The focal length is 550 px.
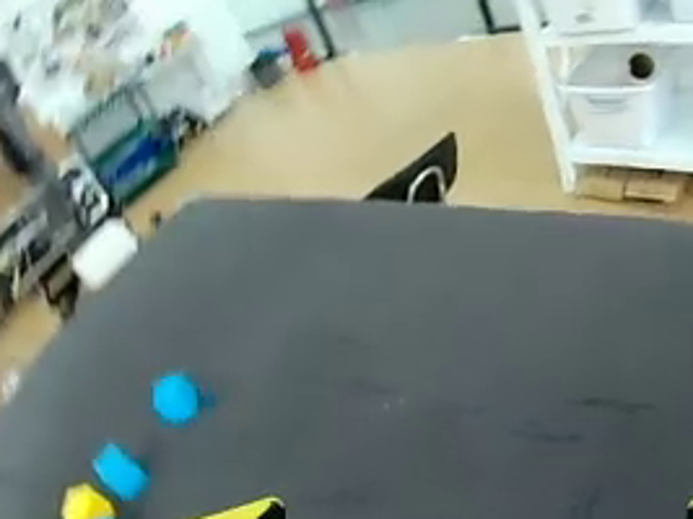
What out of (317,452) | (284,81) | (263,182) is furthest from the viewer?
(284,81)

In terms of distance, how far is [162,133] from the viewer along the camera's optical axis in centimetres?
431.2

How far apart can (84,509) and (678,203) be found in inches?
65.11

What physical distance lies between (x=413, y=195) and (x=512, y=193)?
3.161ft

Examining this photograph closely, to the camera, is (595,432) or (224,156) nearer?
(595,432)

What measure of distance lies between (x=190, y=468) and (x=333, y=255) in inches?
9.84

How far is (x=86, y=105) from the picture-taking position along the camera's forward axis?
163.77 inches

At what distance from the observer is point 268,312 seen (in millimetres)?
529

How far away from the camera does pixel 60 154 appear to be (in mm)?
3462

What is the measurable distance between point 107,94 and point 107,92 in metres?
0.03

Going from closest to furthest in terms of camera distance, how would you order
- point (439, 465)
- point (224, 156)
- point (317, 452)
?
point (439, 465) < point (317, 452) < point (224, 156)

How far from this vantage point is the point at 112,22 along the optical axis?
4212mm

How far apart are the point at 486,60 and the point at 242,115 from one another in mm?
2090

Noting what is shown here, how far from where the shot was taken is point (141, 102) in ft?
13.95

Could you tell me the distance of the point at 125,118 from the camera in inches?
165.41

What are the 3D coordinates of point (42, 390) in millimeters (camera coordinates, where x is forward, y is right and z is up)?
(650, -425, -157)

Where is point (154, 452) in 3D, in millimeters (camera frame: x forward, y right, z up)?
(449, -180, -162)

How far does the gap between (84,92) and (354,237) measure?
447.2 cm

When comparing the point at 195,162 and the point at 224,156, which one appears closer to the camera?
the point at 224,156

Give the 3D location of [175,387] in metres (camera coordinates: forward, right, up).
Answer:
(0.459, -0.155, -0.106)

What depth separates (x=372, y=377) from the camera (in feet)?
1.31

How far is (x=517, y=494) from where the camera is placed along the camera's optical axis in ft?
0.90

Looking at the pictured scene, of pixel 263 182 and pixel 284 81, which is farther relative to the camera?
pixel 284 81
